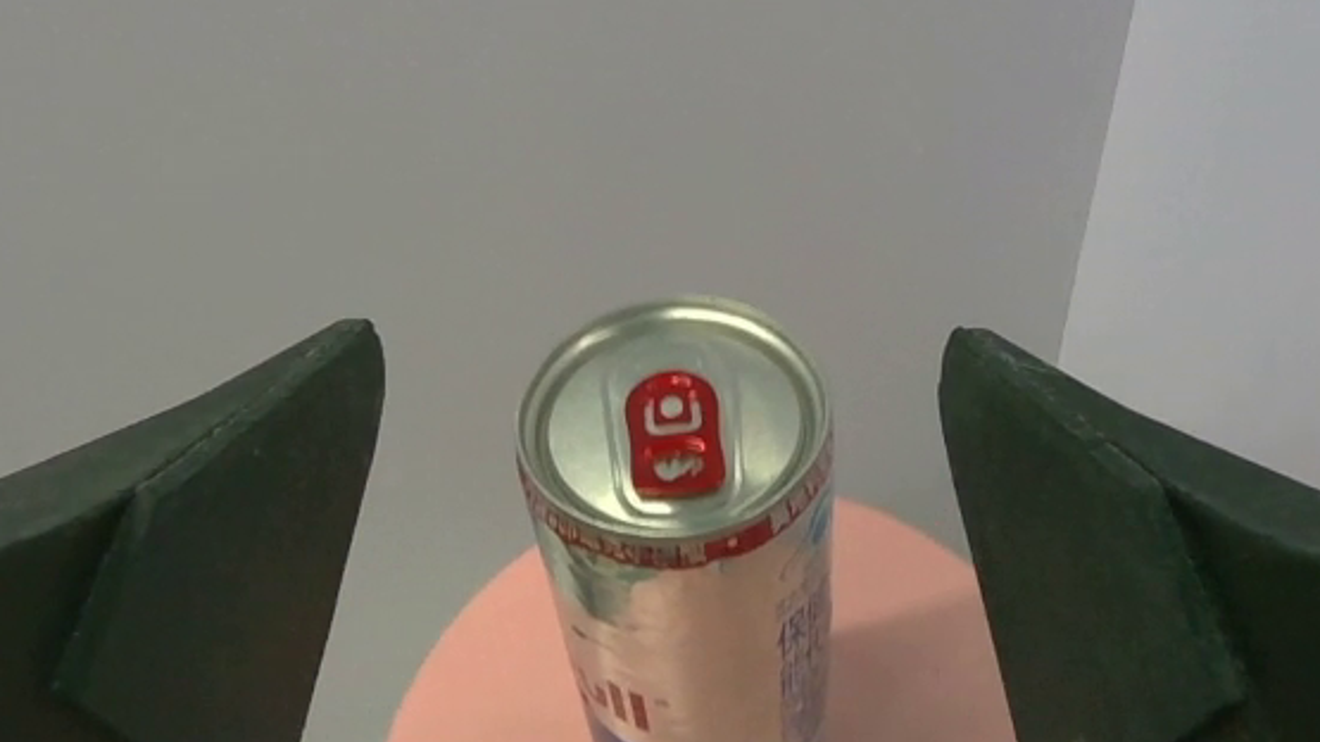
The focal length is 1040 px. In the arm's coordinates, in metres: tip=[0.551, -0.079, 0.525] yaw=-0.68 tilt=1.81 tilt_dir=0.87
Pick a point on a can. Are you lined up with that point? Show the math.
Can: pixel (676, 429)
Where the gripper would land if lowered vertically: (670, 436)
Offset right in the image ~ 0.001 m
Offset up in the image ~ 0.001 m
Image right, in the arm's axes = (cos(yaw), sin(yaw)) = (cos(-0.68), sin(-0.68)) = (0.778, -0.629)
Image up, in the arm's axes = (-sin(yaw), cos(yaw)) = (0.629, 0.778)
Move = offset right * image right + offset up * image up = 0.001 * (0.778, -0.629) + 0.001 * (0.629, 0.778) = (0.001, 0.000) m
Goal = tip + move = (0.551, -0.079) + (0.001, 0.000) = (0.552, -0.079) m
Length of the move = sqrt(0.001**2 + 0.000**2) = 0.001 m
Lined up (within 0.02 m)? 0.001 < 0.02, so yes
